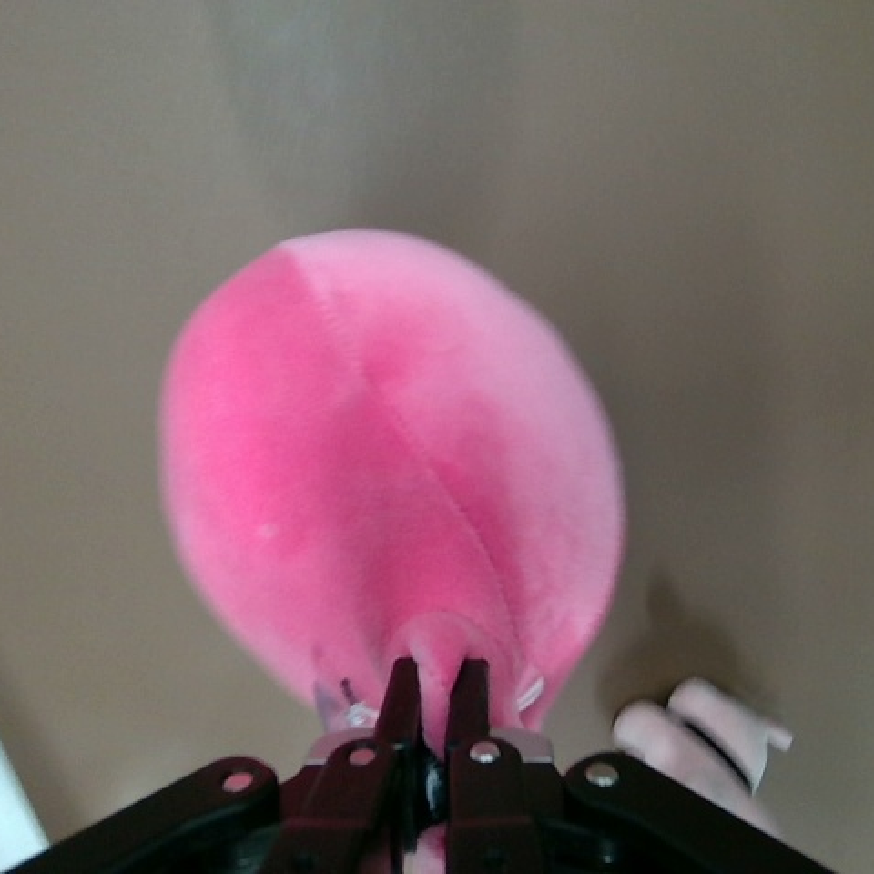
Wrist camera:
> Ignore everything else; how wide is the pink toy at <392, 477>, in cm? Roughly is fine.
16
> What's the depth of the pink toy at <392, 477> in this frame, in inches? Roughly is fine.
8
